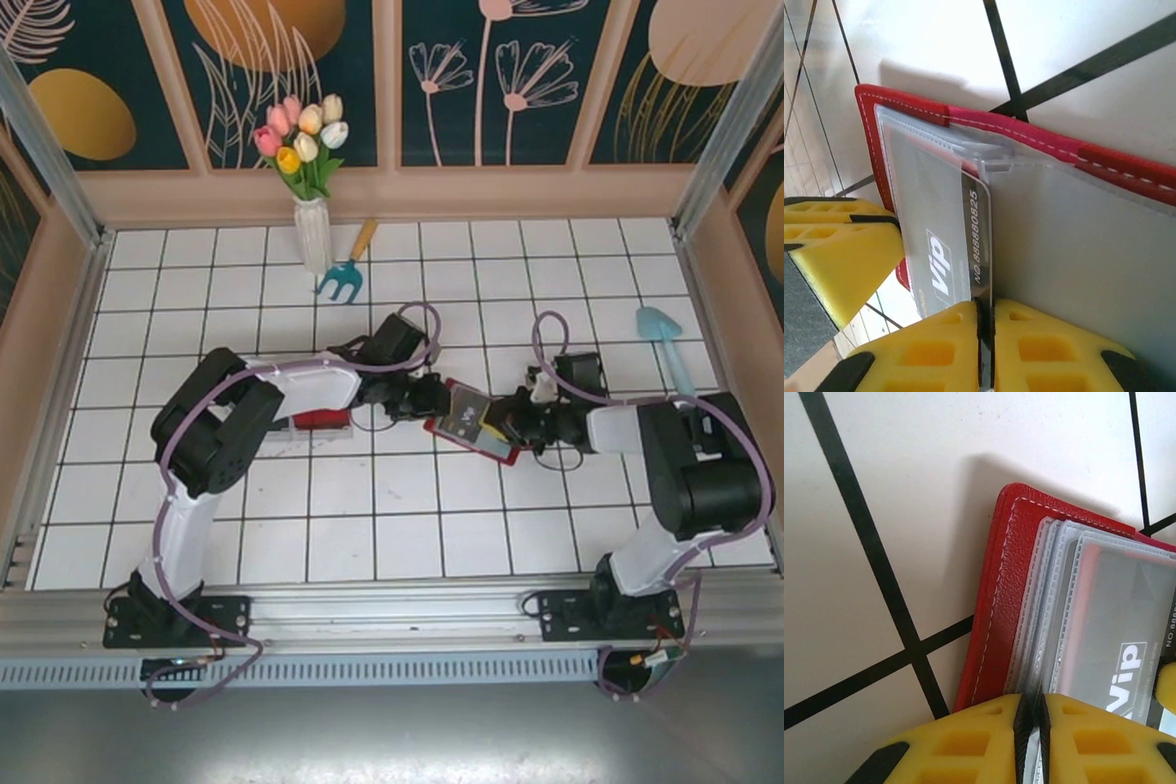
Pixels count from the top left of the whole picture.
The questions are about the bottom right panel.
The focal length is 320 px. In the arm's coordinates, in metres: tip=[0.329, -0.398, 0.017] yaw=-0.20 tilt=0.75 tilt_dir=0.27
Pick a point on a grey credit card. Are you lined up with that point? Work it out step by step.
Grey credit card: at (1121, 637)
Where the gripper would land if it went straight down: (1032, 707)
Gap right in the image ~ 0.033 m
Gap up in the image ~ 0.016 m
Image right, in the arm's axes = (cos(yaw), sin(yaw)) = (cos(-0.20), sin(-0.20)) = (0.980, -0.199)
Image up, in the arm's axes = (-sin(yaw), cos(yaw)) = (0.199, 0.980)
Move = gap right * image right + gap up * image up = 0.033 * (0.980, -0.199) + 0.016 * (0.199, 0.980) = (0.036, 0.009) m
Goal = tip + move = (0.329, -0.398) + (0.036, 0.009) = (0.365, -0.389) m
Distance to move = sqrt(0.036**2 + 0.009**2) = 0.037 m
Lined up (within 0.02 m)? 0.037 >= 0.02, so no
